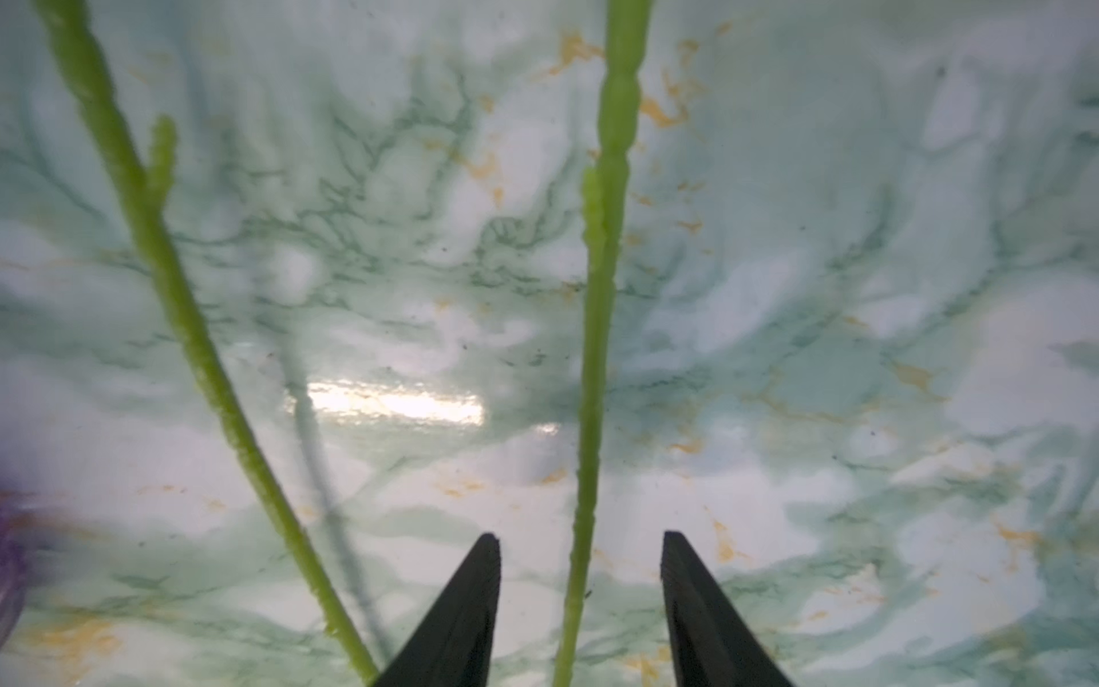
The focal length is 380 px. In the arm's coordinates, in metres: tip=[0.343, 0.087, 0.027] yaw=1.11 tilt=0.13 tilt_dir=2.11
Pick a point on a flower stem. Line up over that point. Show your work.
Flower stem: pixel (143, 184)
Where the gripper would land: (568, 493)
Offset right in the picture ≈ -0.090 m
Offset up in the picture ≈ 0.079 m
Picture right, in the arm's axes = (cos(yaw), sin(yaw)) = (cos(1.11), sin(1.11)) = (0.445, 0.896)
Picture up, in the arm's axes = (-sin(yaw), cos(yaw)) = (-0.896, 0.445)
Move = offset right · picture right + offset up · picture up = -0.090 · (0.445, 0.896) + 0.079 · (-0.896, 0.445) = (-0.111, -0.045) m
New position = tip + move = (0.343, 0.087) + (-0.111, -0.045) = (0.232, 0.042) m
Length of the move = √((-0.111)² + (-0.045)²) = 0.120 m
Lined up before moving (within 0.02 m)? 0.120 ≥ 0.02, so no
